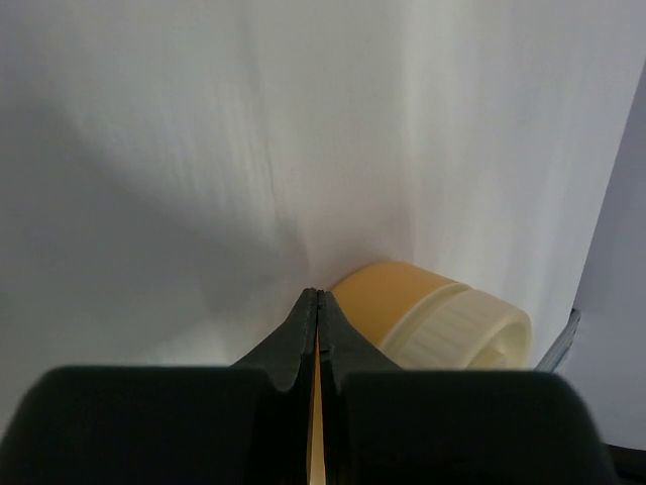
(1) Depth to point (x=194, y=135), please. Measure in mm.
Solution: 109 millimetres, roughly.
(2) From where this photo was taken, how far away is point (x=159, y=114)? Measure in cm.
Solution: Roughly 10.1 centimetres from the viewpoint.
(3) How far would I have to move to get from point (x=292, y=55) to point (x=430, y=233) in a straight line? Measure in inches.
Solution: Roughly 5.2 inches.
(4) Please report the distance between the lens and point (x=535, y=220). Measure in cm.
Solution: 34.9 centimetres from the camera.
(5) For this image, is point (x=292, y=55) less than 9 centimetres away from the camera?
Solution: no
